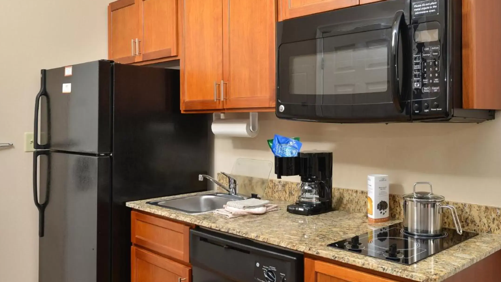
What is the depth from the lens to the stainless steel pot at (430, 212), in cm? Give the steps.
Edges: (403, 222), (460, 222)
Physical span across the line of sight ≈ 20.7 cm
Span in pixels = 460 − 403 = 57 px
Focal length ≈ 480 px
Distance = focal length × physical span ÷ span in pixels = 480 × 20.7 ÷ 57 = 174.3 cm
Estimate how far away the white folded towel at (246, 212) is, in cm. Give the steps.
Edges: (215, 211), (277, 209)
Physical span across the line of sight ≈ 28.1 cm
Span in pixels = √((277 − 215)² + (211 − 209)²) = 62 px
Distance = focal length × physical span ÷ span in pixels = 480 × 28.1 ÷ 62 = 217.5 cm
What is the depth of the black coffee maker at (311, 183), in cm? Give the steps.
Edges: (303, 151), (303, 215)
Physical span across the line of sight ≈ 28.8 cm
Span in pixels = 215 − 151 = 64 px
Distance = focal length × physical span ÷ span in pixels = 480 × 28.8 ÷ 64 = 216.0 cm
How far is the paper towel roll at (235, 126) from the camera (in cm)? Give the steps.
Edges: (211, 125), (258, 125)
Physical span across the line of sight ≈ 25.1 cm
Span in pixels = 258 − 211 = 47 px
Distance = focal length × physical span ÷ span in pixels = 480 × 25.1 ÷ 47 = 256.3 cm
